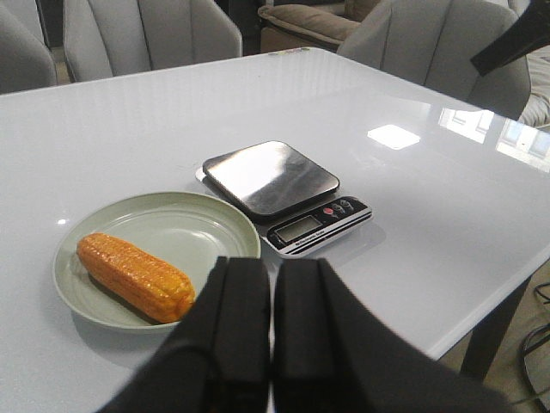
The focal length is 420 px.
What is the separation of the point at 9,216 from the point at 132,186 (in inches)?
5.63

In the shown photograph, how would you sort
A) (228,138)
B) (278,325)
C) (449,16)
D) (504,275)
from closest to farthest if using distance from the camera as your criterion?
(278,325) → (504,275) → (228,138) → (449,16)

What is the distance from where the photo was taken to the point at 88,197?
540 mm

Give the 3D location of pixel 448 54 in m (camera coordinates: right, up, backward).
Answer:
(0.457, 0.351, -1.124)

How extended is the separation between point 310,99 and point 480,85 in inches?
19.70

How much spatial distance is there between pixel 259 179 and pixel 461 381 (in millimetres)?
467

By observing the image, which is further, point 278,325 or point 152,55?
point 152,55

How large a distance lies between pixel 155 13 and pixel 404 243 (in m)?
1.002

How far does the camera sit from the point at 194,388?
63 mm

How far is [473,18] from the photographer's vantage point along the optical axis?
1058mm

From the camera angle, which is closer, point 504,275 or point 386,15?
point 504,275

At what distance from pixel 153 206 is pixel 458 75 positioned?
0.932 metres

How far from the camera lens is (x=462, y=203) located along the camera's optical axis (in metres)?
0.583

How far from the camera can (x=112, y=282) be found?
38.4cm

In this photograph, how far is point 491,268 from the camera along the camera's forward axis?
0.478 m

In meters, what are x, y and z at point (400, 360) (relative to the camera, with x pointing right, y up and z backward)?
(0.020, -0.028, -0.068)

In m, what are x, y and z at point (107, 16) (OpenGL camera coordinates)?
(-0.437, 0.444, -1.107)

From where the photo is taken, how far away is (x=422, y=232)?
0.523 meters

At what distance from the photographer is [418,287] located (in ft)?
1.460

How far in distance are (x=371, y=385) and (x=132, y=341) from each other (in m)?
0.350

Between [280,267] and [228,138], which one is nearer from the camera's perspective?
[280,267]

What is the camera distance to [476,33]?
105.8 cm

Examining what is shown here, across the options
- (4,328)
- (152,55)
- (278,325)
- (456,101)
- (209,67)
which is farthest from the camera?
(152,55)
